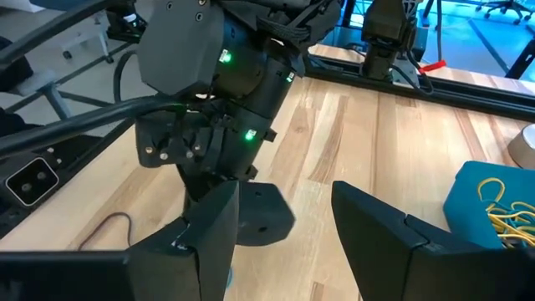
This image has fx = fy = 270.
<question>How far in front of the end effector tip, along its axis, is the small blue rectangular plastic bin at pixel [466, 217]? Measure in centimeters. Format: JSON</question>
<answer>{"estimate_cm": 14.7}</answer>
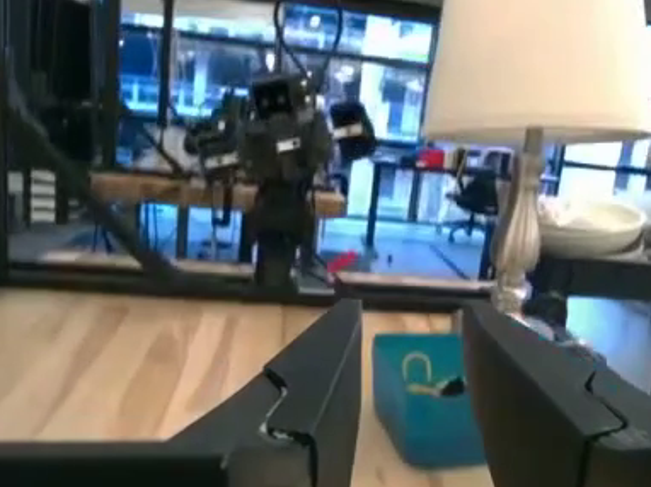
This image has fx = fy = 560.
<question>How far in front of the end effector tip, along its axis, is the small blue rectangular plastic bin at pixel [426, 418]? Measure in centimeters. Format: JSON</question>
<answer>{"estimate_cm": 24.9}</answer>
